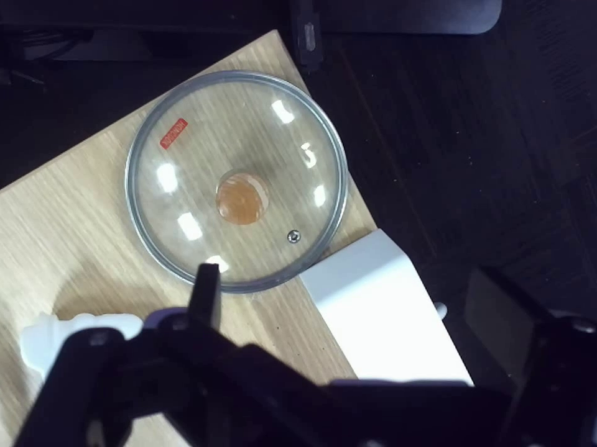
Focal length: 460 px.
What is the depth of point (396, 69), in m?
1.214
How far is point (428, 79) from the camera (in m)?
1.227
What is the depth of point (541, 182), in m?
1.325
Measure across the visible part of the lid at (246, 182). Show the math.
True size ≈ 17.7 cm
Endpoints: (130, 151), (342, 209)
Apparent size = √((342 − 130)² + (209 − 151)²) = 220 px
